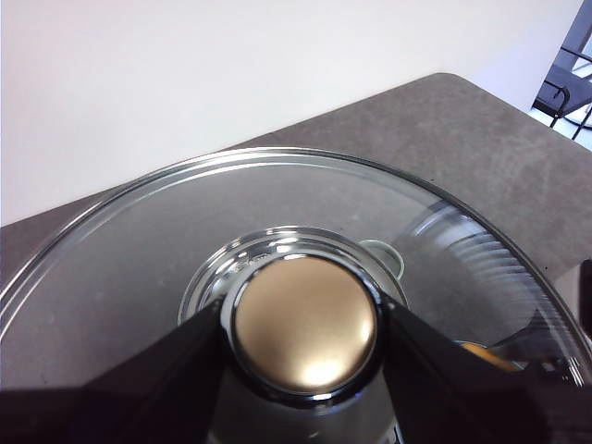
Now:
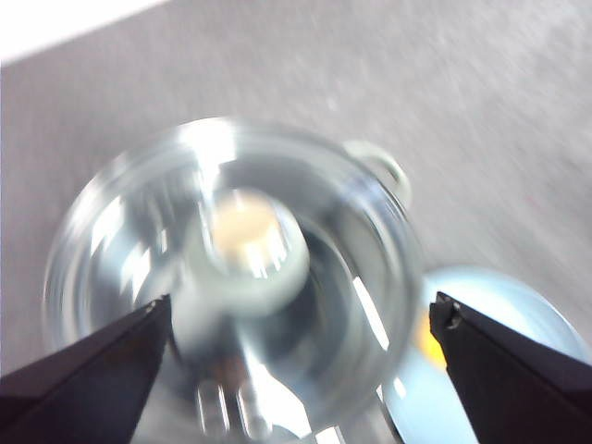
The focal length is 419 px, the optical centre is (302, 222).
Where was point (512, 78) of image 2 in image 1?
[494, 204]
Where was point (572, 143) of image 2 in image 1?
[543, 252]
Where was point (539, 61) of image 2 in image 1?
[515, 193]
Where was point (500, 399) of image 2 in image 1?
on the gripper
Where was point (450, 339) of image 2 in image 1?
on the gripper
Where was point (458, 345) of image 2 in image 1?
on the gripper
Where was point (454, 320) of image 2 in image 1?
on the gripper
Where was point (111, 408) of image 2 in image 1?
on the gripper
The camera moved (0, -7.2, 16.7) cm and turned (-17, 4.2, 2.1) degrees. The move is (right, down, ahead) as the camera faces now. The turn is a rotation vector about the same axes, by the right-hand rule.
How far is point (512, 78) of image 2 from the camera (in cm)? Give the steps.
In image 1: (494, 204)
Lens distortion: small
With the camera's turn undone = (494, 204) rotated by (17, -4.2, -2.1) degrees = (465, 70)
Parallax in x = 465 − 512 = -47 px
Pixels from centre = 465 − 302 = 163 px
Depth = (focal length × move right − pixels from centre × move ahead) ÷ parallax = (419 × 0 − 163 × 16.7) ÷ (-47) = (0 − 2722.1) ÷ (-47) = -2722.1 ÷ (-47) = 57.9 cm
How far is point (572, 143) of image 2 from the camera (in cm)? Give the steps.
In image 1: (543, 252)
Lens distortion: small
With the camera's turn undone = (543, 252) rotated by (17, -4.2, -2.1) degrees = (508, 119)
Parallax in x = 508 − 572 = -64 px
Pixels from centre = 508 − 302 = 206 px
Depth = (focal length × move right − pixels from centre × move ahead) ÷ parallax = (419 × 0 − 206 × 16.7) ÷ (-64) = (0 − 3440.2) ÷ (-64) = -3440.2 ÷ (-64) = 53.8 cm
